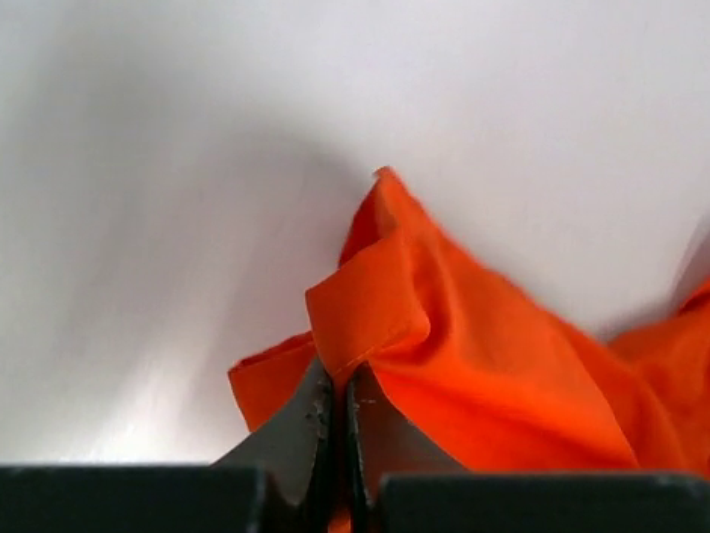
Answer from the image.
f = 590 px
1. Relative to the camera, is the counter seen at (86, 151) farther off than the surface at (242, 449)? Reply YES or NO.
YES
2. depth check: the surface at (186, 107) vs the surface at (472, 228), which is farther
The surface at (472, 228)
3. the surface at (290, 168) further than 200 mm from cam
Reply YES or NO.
YES
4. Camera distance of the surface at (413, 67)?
359 mm
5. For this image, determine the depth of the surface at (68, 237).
285 mm
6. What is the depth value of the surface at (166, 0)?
299 mm
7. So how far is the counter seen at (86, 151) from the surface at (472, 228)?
227 mm
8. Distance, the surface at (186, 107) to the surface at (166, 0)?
53 mm
